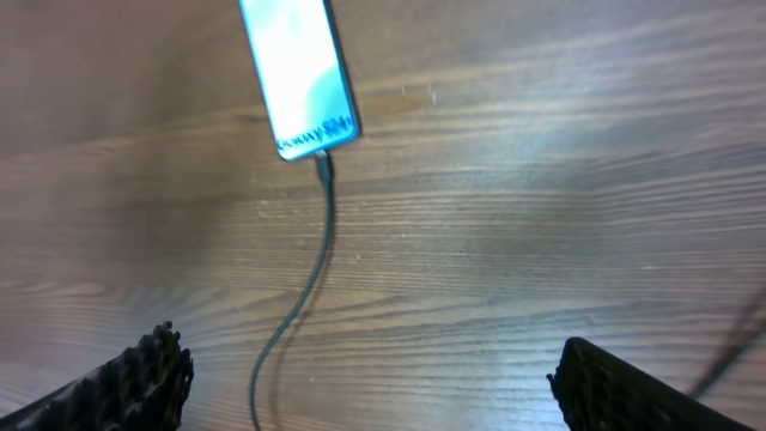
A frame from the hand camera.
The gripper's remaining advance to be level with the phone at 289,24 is 0.258 meters.
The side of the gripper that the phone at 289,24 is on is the left.
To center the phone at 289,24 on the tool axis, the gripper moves 0.071 meters to the left and 0.080 meters up.
